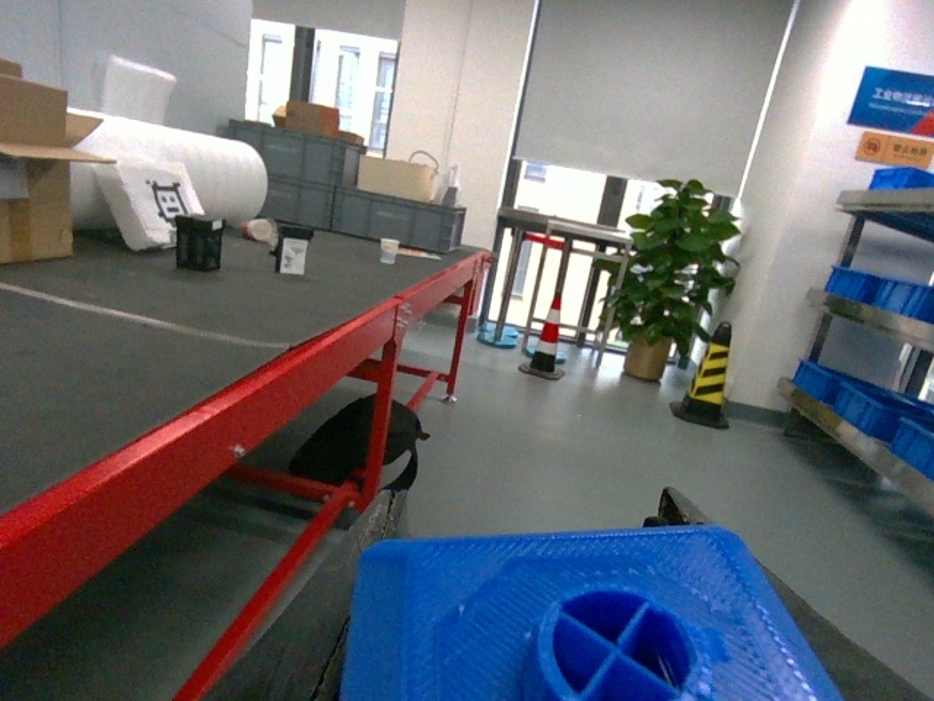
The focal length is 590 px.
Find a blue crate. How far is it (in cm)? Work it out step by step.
Position in the image: (647, 614)
Opposite edges: (352, 613), (787, 613)
Size in the image = 787 - 352 = 435 px
Actual size ≈ 4.6 cm
Depth = focal length · actual size / size in the image = 590 · 4.6 / 435 = 6.2 cm
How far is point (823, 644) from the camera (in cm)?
6.1
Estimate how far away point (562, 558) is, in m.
0.066
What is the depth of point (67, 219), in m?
1.383
